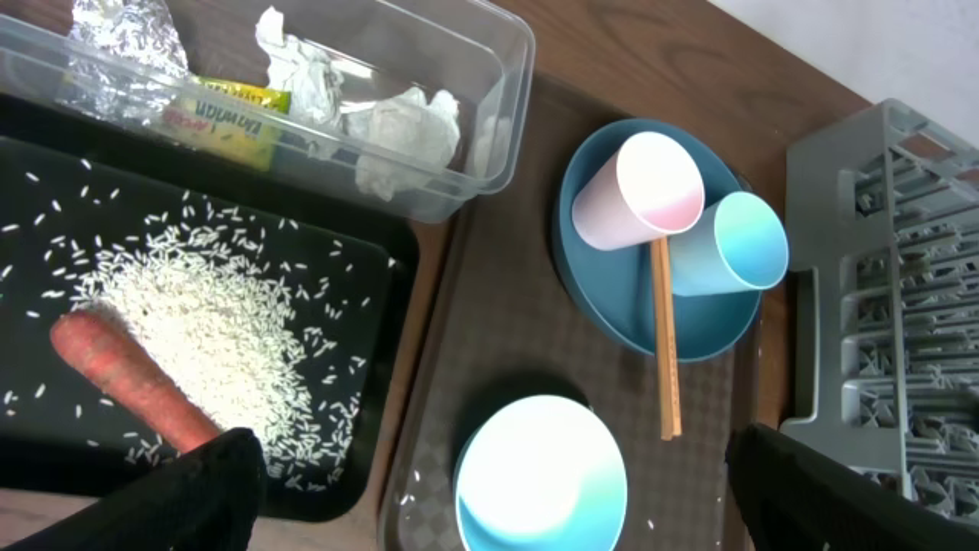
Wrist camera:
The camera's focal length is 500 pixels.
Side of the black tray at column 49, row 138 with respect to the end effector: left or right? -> Left.
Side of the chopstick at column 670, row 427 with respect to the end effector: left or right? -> Right.
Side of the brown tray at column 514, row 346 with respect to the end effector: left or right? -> Right.
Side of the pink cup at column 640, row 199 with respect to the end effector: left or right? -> Right.
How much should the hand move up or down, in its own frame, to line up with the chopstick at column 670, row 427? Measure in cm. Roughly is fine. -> 16 cm down.
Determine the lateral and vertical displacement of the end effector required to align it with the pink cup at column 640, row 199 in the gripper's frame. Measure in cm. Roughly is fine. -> 11 cm right / 4 cm down.
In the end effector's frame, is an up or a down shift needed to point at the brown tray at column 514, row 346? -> Down.
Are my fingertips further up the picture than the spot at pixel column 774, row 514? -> Yes.
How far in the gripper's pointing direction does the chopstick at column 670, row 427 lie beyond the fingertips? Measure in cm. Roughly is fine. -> 18 cm.
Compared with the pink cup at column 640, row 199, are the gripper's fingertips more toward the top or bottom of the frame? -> Bottom.
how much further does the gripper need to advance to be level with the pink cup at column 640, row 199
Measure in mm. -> 274 mm.
